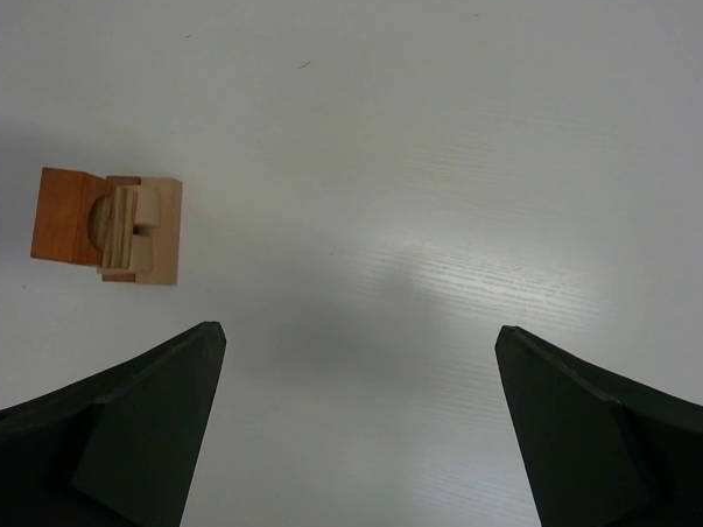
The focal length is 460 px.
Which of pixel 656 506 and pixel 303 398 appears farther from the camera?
pixel 303 398

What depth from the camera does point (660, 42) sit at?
14.04 inches

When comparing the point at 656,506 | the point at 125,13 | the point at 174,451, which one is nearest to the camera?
the point at 656,506

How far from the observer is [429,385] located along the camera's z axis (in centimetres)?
36.9

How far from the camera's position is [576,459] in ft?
0.306

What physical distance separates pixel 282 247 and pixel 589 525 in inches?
12.69

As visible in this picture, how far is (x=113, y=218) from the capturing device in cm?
33.0

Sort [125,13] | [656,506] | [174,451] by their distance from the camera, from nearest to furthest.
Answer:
[656,506], [174,451], [125,13]

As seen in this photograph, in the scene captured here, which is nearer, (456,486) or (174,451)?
(174,451)

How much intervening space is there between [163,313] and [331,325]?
0.145 meters

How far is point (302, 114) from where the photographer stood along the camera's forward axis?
0.387 metres

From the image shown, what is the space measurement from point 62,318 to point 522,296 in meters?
0.394

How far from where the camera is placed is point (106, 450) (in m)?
0.084

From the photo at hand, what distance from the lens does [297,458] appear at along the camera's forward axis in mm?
379

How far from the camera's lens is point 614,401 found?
82 mm

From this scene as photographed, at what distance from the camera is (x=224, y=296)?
1.280 feet

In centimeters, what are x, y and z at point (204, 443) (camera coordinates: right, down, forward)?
(-12.4, 15.3, 38.8)

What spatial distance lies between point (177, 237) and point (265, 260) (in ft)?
0.257

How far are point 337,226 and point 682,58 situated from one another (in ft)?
1.002

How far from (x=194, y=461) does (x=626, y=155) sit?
37.7cm

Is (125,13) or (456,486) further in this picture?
(125,13)

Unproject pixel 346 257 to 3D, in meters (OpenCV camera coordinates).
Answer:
(-0.004, -0.005, 0.380)

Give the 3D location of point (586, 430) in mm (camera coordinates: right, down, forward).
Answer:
(47, 33, 89)
